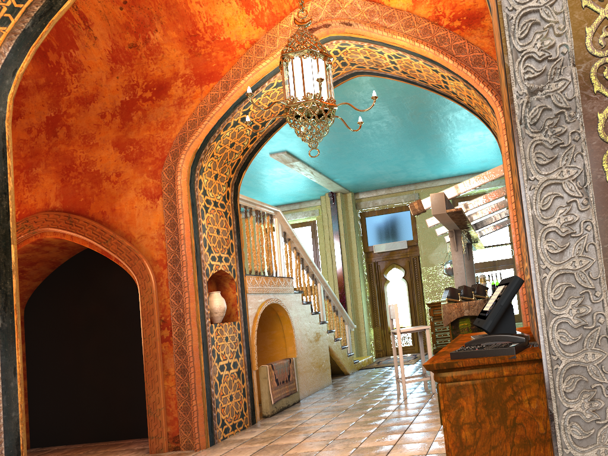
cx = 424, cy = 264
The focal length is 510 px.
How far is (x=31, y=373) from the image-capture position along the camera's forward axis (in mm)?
6912

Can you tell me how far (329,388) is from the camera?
8991 millimetres

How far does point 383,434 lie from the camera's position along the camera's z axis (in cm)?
519

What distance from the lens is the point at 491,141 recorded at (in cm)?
1051

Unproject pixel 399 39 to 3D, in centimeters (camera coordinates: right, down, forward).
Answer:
(-32, -239, 538)

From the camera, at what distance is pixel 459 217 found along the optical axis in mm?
6614

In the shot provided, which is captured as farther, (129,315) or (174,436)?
(129,315)

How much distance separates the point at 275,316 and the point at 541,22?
22.8ft

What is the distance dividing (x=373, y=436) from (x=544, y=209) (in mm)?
3971

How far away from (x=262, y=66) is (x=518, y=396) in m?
5.05

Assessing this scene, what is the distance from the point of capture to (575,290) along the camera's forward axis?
1821 millimetres

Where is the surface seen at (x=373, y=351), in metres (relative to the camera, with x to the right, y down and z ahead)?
(-1.35, 2.32, 13.43)

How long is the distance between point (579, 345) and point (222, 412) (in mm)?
5257

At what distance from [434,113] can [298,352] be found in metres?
4.53

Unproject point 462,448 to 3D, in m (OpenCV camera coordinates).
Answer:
(0.16, 0.74, 2.03)

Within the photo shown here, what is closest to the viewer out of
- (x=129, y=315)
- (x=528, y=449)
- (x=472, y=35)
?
(x=528, y=449)

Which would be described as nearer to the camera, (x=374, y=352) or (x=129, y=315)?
(x=129, y=315)

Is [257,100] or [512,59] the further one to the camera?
[257,100]

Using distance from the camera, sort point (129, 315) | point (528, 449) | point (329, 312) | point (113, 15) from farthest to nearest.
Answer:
point (329, 312)
point (129, 315)
point (113, 15)
point (528, 449)

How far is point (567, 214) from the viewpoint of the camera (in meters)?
1.82

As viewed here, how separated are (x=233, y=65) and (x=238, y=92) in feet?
1.17

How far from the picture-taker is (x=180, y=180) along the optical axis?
18.8 feet

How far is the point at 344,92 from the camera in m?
7.30
